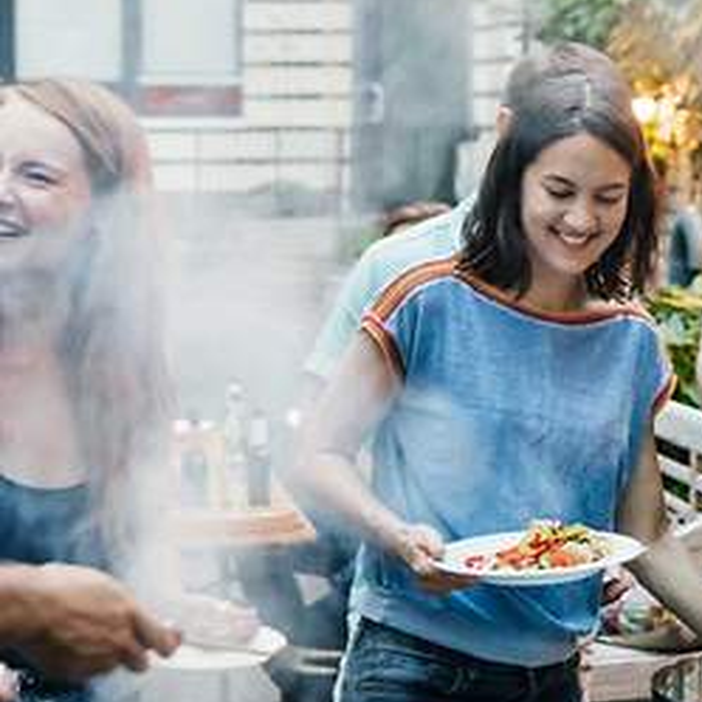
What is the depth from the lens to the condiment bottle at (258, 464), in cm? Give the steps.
Opposite edges: (259, 411), (258, 506)
True size across the view ≈ 25.3 cm
Apparent size = √((259 − 258)² + (506 − 411)²) = 95 px
Focal length ≈ 1930 px
Depth = focal length × true size / apparent size = 1930 × 25.3 / 95 = 514.0 cm
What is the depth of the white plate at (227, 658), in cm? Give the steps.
Opposite edges: (153, 668), (285, 637)
True size across the view ≈ 14.2 cm
Apparent size = √((285 − 153)² + (668 − 637)²) = 136 px
Depth = focal length × true size / apparent size = 1930 × 14.2 / 136 = 201.5 cm
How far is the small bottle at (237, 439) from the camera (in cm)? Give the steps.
Opposite edges: (234, 383), (238, 509)
True size across the view ≈ 34.2 cm
Apparent size = √((238 − 234)² + (509 − 383)²) = 126 px
Depth = focal length × true size / apparent size = 1930 × 34.2 / 126 = 523.9 cm
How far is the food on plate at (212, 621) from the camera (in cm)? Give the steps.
Opposite edges: (175, 614), (259, 631)
True size across the view ≈ 8.8 cm
Apparent size = √((259 − 175)² + (631 − 614)²) = 86 px
Depth = focal length × true size / apparent size = 1930 × 8.8 / 86 = 197.5 cm
